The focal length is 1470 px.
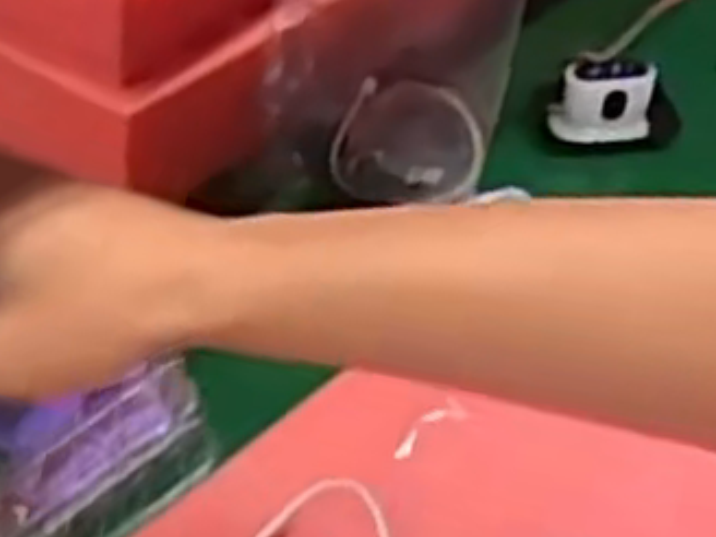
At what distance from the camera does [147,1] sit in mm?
735

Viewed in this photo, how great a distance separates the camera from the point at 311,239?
483 millimetres

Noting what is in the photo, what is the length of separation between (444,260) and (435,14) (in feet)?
1.174

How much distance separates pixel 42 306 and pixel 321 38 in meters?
0.374

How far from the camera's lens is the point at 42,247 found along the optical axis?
0.468m

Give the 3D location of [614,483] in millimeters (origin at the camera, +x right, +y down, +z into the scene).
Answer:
(105, 91, 652)

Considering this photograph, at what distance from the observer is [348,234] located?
1.587 ft

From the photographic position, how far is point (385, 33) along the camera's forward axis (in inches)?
32.05

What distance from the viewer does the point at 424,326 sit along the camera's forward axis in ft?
1.588

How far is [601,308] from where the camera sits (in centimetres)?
47.6

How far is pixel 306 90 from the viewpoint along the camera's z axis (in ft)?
2.680

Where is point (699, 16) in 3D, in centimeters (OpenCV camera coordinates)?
(20.2, -15.3, 96.5)

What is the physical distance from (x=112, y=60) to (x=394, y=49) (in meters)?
0.161

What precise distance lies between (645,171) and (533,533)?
0.318m

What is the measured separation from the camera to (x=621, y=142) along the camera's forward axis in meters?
0.894

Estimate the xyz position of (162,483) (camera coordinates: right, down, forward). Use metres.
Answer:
(-0.089, 0.098, 0.667)
